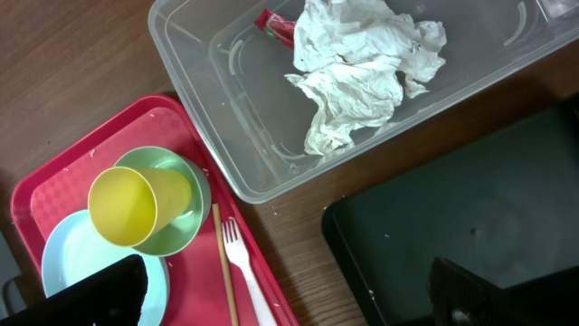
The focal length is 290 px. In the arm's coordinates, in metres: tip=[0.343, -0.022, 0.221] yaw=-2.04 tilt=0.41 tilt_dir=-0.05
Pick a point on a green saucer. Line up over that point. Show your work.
Green saucer: pixel (172, 239)
Going straight down, the gripper lands at: (325, 182)
Error right in the picture: about -0.166 m
Error up in the picture: about -0.064 m
Picture right, in the arm's axes = (cos(yaw), sin(yaw)) = (cos(-2.04), sin(-2.04)) = (-0.452, -0.892)
Picture up, in the arm's axes = (-sin(yaw), cos(yaw)) = (0.892, -0.452)
Move = error right * picture right + error up * picture up = -0.166 * (-0.452, -0.892) + (-0.064) * (0.892, -0.452) = (0.018, 0.177) m
Target = tip + move = (0.343, -0.022) + (0.018, 0.177) = (0.361, 0.155) m
Length of the move = sqrt(0.018^2 + 0.177^2) = 0.178 m
Lined up to begin with (within 0.02 m)? 0.178 >= 0.02, so no
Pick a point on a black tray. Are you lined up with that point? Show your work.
Black tray: pixel (479, 209)
Going straight down, the gripper lands at: (325, 182)
Error right in the picture: about 0.155 m
Error up in the picture: about -0.023 m
Picture right, in the arm's axes = (cos(yaw), sin(yaw)) = (cos(-2.04), sin(-2.04)) = (-0.452, -0.892)
Picture up, in the arm's axes = (-sin(yaw), cos(yaw)) = (0.892, -0.452)
Move = error right * picture right + error up * picture up = 0.155 * (-0.452, -0.892) + (-0.023) * (0.892, -0.452) = (-0.091, -0.128) m
Target = tip + move = (0.343, -0.022) + (-0.091, -0.128) = (0.252, -0.150) m
Length of the move = sqrt((-0.091)^2 + (-0.128)^2) = 0.157 m
Lined up (within 0.02 m)? 0.157 >= 0.02, so no
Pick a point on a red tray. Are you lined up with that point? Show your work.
Red tray: pixel (154, 123)
Going straight down, the gripper lands at: (325, 182)
Error right in the picture: about -0.207 m
Error up in the picture: about 0.067 m
Picture right, in the arm's axes = (cos(yaw), sin(yaw)) = (cos(-2.04), sin(-2.04)) = (-0.452, -0.892)
Picture up, in the arm's axes = (-sin(yaw), cos(yaw)) = (0.892, -0.452)
Move = error right * picture right + error up * picture up = -0.207 * (-0.452, -0.892) + 0.067 * (0.892, -0.452) = (0.153, 0.154) m
Target = tip + move = (0.343, -0.022) + (0.153, 0.154) = (0.496, 0.132) m
Length of the move = sqrt(0.153^2 + 0.154^2) = 0.217 m
Lined up (within 0.02 m)? 0.217 >= 0.02, so no
